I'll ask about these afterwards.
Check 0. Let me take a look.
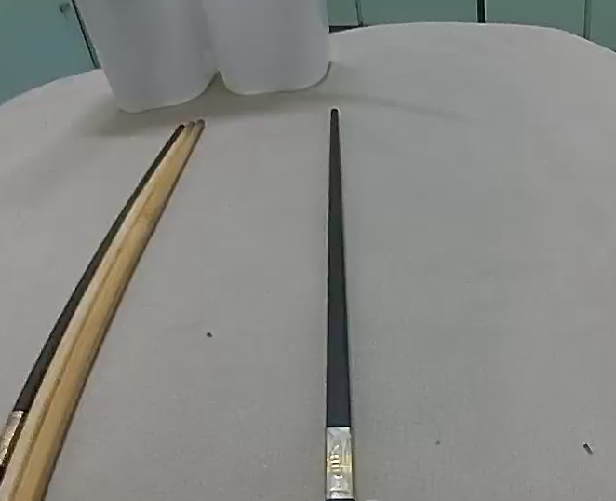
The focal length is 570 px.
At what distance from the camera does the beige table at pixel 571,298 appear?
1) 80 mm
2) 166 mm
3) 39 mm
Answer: 2
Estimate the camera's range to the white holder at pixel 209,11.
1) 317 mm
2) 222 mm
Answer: 1
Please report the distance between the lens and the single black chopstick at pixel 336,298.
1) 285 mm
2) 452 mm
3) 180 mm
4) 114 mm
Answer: 3
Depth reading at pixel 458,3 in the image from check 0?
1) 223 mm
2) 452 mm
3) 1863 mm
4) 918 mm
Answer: 3
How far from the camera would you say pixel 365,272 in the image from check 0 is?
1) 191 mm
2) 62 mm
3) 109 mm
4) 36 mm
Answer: 1
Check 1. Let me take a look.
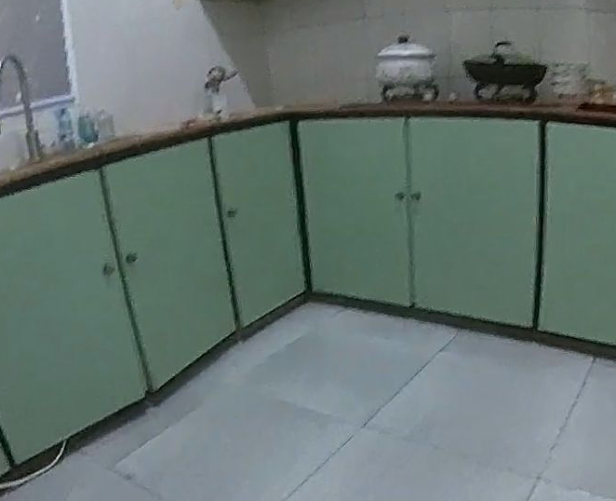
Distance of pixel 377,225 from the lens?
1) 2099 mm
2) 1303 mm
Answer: 1
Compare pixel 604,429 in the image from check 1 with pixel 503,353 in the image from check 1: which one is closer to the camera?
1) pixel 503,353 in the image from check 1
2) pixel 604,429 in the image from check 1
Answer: 2
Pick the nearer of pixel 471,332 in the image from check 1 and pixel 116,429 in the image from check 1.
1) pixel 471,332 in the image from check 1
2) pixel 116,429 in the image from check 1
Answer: 2
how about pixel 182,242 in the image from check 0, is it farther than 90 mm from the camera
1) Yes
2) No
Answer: 1
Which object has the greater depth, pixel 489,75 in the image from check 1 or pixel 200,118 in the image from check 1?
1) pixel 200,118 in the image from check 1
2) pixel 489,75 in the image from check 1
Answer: 1
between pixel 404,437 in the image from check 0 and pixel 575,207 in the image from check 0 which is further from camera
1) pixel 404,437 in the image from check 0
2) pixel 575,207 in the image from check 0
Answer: 2
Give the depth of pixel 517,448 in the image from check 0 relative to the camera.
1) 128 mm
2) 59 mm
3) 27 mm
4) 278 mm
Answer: 1
